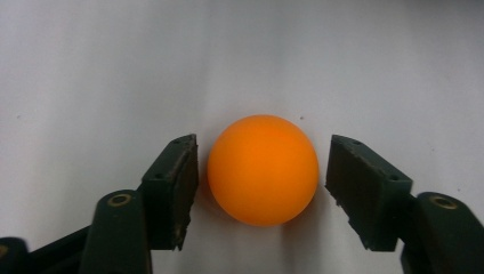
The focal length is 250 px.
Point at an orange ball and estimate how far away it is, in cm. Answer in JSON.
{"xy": [263, 159], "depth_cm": 8.0}
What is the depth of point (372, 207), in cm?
6.7
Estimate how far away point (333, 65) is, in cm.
13.1
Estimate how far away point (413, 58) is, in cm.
13.3
